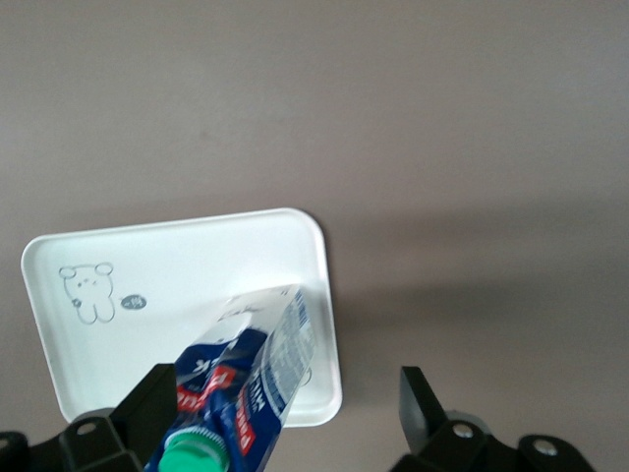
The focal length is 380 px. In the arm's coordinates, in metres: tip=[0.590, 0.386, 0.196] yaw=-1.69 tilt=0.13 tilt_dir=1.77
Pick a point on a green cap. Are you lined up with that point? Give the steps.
Green cap: at (195, 447)
Going straight down, the gripper lands at: (328, 269)
Gap right in the picture ≈ -0.049 m
Gap up in the picture ≈ -0.043 m
Picture right, in the arm's axes = (cos(yaw), sin(yaw)) = (cos(-1.69), sin(-1.69)) = (-0.119, -0.993)
Picture up, in the arm's axes = (-sin(yaw), cos(yaw)) = (0.993, -0.119)
Move = gap right · picture right + gap up · picture up = -0.049 · (-0.119, -0.993) + (-0.043) · (0.993, -0.119) = (-0.037, 0.054) m
Target = tip + move = (0.590, 0.386) + (-0.037, 0.054) = (0.553, 0.440) m
Distance to move = √((-0.037)² + 0.054²) = 0.065 m
Lined up (within 0.02 m)? 0.065 ≥ 0.02, so no
